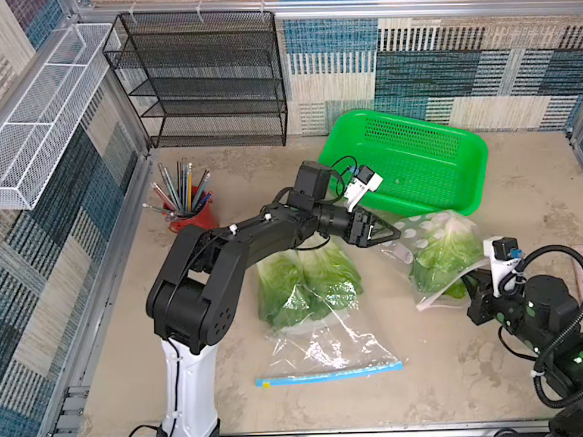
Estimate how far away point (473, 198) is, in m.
0.987
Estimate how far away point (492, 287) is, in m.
0.723
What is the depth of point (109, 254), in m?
1.068
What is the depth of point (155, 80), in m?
1.102
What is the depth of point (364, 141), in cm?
119.4
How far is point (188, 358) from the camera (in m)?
0.557
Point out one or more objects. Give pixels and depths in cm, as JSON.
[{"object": "black wire mesh shelf", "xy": [192, 79], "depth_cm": 111.4}]
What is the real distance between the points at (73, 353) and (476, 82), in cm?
110.0
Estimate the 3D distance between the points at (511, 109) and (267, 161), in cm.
66.6
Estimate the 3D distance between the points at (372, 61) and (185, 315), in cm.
76.5
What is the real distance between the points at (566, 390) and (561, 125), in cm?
84.3
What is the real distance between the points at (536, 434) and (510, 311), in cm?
24.9
